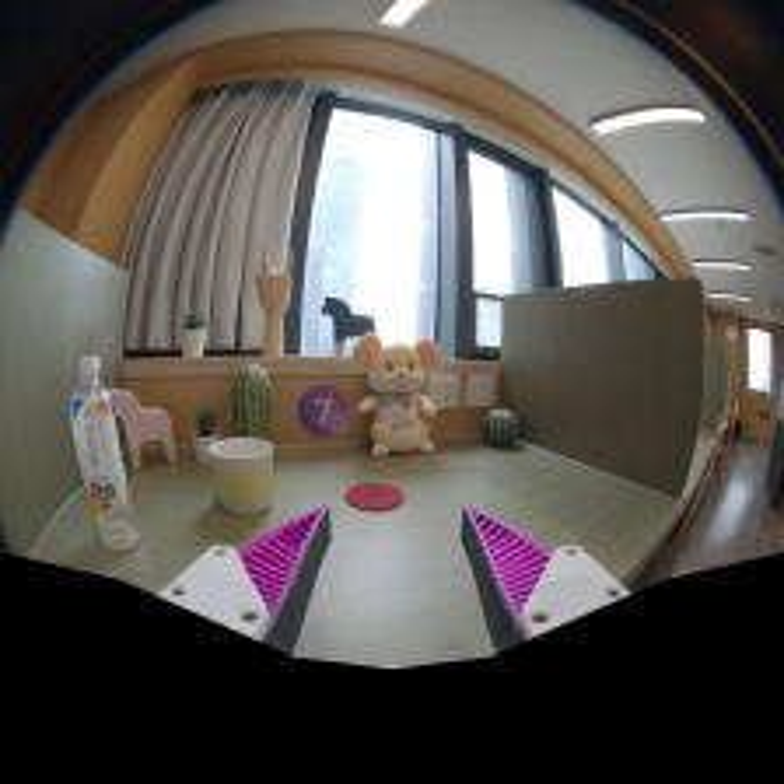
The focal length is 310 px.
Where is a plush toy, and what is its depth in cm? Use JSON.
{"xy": [397, 372], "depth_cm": 62.2}
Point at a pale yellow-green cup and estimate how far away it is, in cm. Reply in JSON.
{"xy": [239, 467], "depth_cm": 33.8}
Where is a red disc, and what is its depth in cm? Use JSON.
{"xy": [372, 495], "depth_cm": 44.8}
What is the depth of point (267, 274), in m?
0.68
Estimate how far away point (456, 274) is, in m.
1.33
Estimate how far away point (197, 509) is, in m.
0.34
